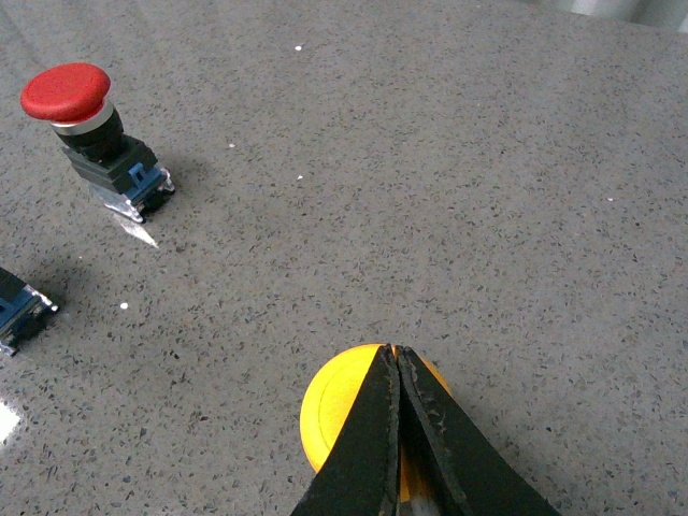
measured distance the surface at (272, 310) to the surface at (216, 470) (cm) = 7.4
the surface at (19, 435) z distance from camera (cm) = 18.4
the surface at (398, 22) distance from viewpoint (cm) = 35.7
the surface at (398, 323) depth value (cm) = 20.4
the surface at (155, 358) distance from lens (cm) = 20.0
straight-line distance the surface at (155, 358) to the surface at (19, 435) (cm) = 6.2
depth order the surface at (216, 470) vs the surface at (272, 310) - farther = surface at (272, 310)
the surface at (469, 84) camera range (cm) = 30.3
